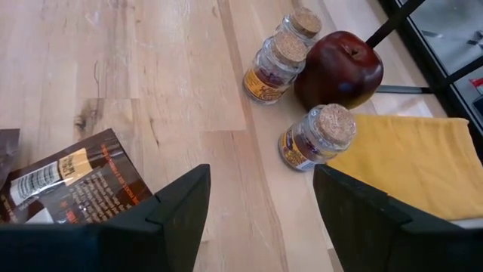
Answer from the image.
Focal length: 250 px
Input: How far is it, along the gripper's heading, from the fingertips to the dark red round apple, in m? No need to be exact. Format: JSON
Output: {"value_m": 0.10}
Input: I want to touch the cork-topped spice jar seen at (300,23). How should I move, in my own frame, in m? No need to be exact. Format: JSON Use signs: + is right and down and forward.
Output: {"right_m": 0.04, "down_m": -0.07, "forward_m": 0.14}
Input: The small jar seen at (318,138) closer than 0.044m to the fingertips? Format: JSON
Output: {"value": false}
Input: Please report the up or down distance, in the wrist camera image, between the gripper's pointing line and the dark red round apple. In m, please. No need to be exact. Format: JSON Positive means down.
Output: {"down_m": -0.03}
